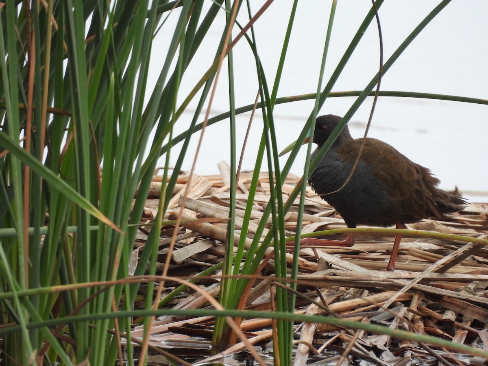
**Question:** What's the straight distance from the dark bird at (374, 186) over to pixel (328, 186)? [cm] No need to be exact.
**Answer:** 8 cm.

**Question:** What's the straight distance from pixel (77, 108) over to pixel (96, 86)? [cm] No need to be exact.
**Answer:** 5 cm.

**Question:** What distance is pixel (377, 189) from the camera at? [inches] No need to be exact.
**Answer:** 50 in.

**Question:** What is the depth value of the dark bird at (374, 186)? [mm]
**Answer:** 1257 mm.

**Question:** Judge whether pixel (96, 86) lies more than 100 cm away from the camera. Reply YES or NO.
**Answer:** NO.

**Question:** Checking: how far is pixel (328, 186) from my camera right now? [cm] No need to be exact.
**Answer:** 129 cm.

